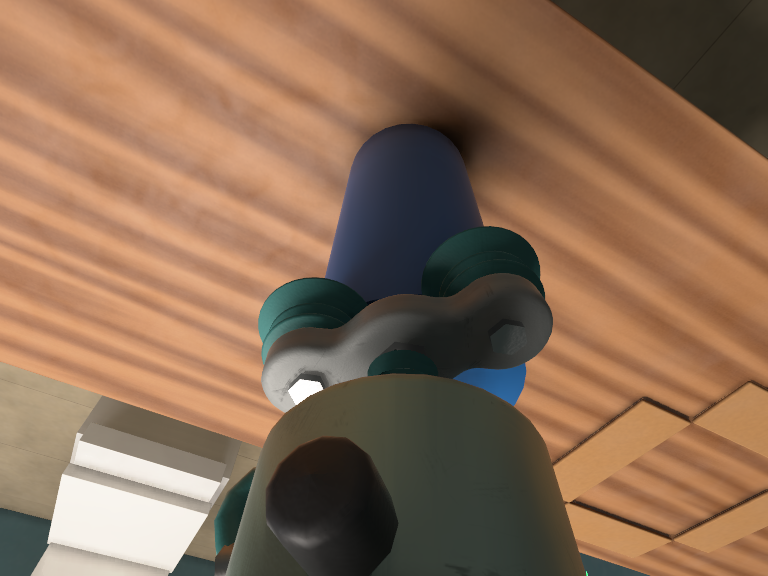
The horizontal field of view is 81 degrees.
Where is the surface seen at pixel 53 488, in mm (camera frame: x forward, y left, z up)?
(2114, 1547, -938)

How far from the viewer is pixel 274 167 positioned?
28.5 cm

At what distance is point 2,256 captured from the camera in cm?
33.1

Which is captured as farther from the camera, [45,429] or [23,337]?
[45,429]

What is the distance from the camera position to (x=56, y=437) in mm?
1877

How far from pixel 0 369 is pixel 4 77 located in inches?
73.41

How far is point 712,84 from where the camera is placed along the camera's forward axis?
1.016 metres

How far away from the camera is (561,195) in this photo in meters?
0.290

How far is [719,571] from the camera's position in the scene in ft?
1.935

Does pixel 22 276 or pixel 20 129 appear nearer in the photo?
pixel 20 129

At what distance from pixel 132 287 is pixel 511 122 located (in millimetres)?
294

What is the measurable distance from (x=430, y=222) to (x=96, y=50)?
0.723 feet

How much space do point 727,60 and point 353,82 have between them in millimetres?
1128

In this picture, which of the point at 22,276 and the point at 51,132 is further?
the point at 22,276

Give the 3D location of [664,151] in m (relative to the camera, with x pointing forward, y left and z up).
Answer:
(0.271, -0.169, 0.082)

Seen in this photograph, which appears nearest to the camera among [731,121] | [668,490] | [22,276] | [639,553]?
[22,276]

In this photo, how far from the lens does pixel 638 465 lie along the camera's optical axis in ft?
1.504

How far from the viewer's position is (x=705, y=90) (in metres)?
1.024

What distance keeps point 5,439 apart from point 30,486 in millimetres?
367

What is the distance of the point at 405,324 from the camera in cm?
10.0

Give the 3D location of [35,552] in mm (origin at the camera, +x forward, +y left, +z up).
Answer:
(2177, 1680, -1275)

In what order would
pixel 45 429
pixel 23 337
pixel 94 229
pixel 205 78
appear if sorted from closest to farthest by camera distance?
pixel 205 78 < pixel 94 229 < pixel 23 337 < pixel 45 429

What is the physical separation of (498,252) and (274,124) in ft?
0.666
